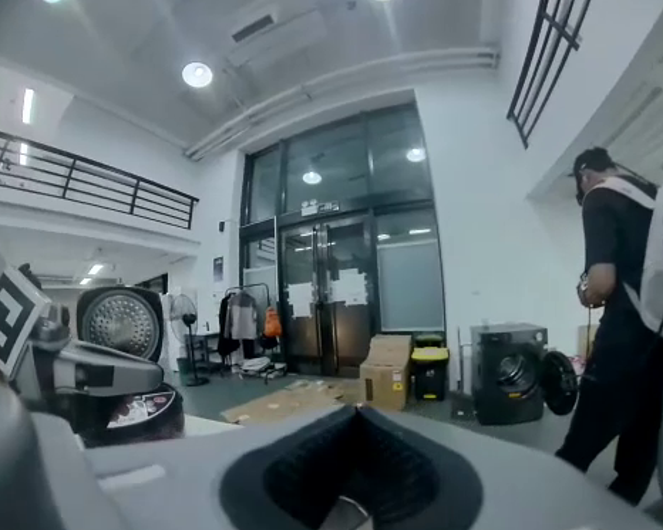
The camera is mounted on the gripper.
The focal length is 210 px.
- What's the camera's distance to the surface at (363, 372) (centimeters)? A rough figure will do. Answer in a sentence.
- The surface at (363, 372) is at a depth of 202 centimeters.
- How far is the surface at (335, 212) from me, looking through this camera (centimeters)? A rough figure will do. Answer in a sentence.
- The surface at (335, 212) sits 339 centimeters from the camera.
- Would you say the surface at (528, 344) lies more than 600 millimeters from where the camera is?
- Yes
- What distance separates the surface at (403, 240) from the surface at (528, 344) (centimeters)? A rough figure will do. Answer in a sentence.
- The real-world distance between the surface at (403, 240) and the surface at (528, 344) is approximately 207 centimeters.
